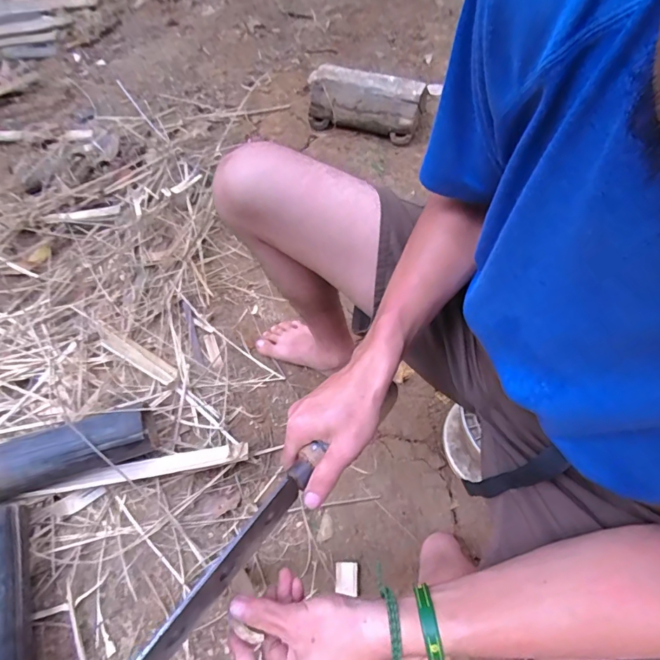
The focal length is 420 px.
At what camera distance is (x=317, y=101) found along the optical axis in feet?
3.697

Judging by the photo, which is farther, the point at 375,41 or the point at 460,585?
the point at 375,41

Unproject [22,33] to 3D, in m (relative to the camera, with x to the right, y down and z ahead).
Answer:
(-1.082, -1.042, 1.478)

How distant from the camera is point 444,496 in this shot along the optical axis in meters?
0.751

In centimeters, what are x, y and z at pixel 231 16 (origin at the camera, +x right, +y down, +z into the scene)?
(-34.8, -110.7, 148.5)

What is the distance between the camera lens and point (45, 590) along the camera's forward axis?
690mm

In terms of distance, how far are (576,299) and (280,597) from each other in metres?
0.347

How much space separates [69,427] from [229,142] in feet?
2.760

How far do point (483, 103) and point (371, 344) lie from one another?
209mm

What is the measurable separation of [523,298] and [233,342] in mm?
669

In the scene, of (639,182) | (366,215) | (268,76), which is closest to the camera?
(639,182)

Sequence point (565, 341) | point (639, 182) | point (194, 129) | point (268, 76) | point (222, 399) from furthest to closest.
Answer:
point (268, 76)
point (194, 129)
point (222, 399)
point (565, 341)
point (639, 182)

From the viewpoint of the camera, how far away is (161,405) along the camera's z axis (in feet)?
2.698

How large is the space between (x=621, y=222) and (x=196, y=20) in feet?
6.042

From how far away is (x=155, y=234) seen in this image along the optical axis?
96.6 cm

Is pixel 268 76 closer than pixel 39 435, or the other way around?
pixel 39 435

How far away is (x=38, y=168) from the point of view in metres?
1.126

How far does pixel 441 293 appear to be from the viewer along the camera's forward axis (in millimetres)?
416

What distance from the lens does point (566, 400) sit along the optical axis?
0.335 meters

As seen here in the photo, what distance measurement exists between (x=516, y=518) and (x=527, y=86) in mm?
410

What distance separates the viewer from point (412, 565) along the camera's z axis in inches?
27.83

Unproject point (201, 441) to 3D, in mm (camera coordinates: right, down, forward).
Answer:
(-246, 213, 807)

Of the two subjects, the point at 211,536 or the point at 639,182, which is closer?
the point at 639,182
